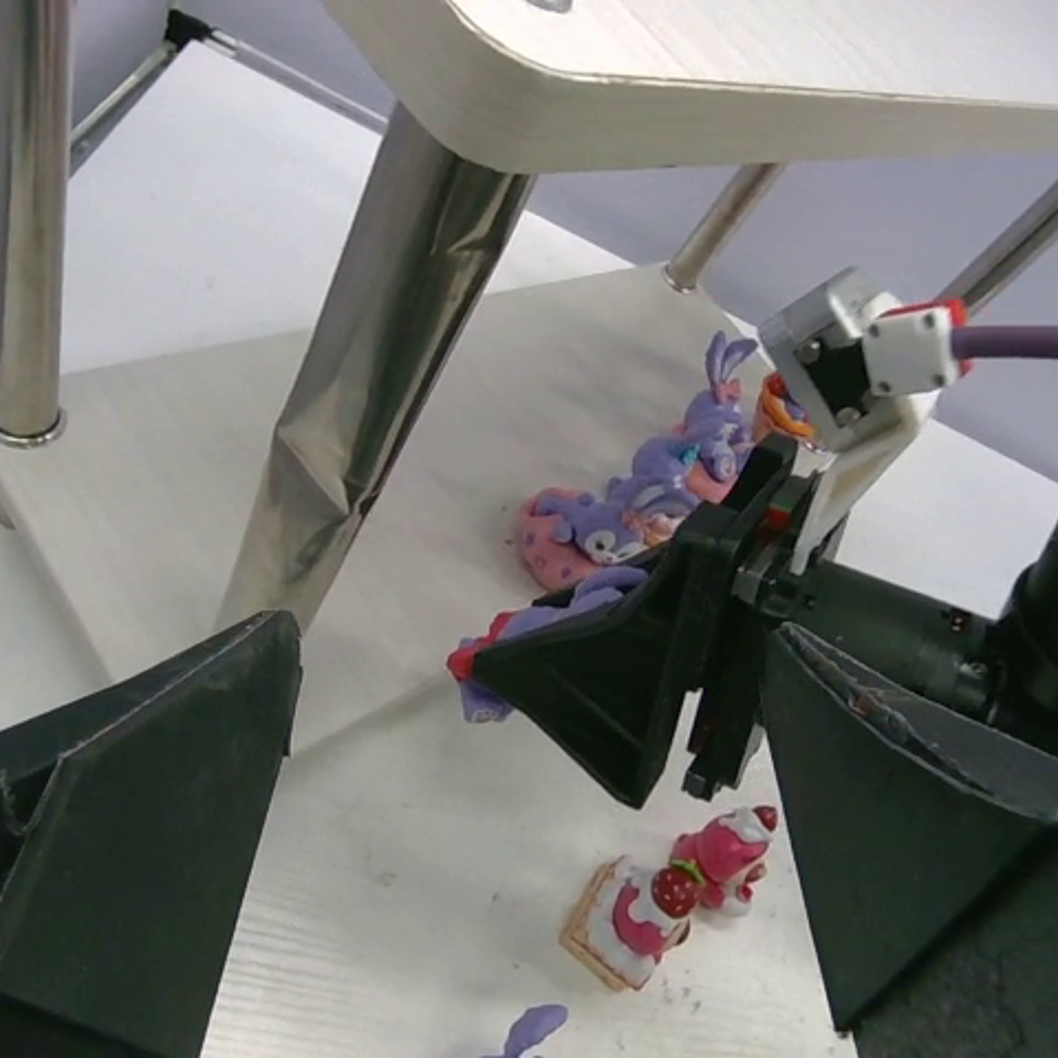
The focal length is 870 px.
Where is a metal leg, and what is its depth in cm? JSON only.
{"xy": [437, 214], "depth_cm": 13.5}
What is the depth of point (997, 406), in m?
0.880
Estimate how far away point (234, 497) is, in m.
0.382
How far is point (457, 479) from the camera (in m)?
0.448
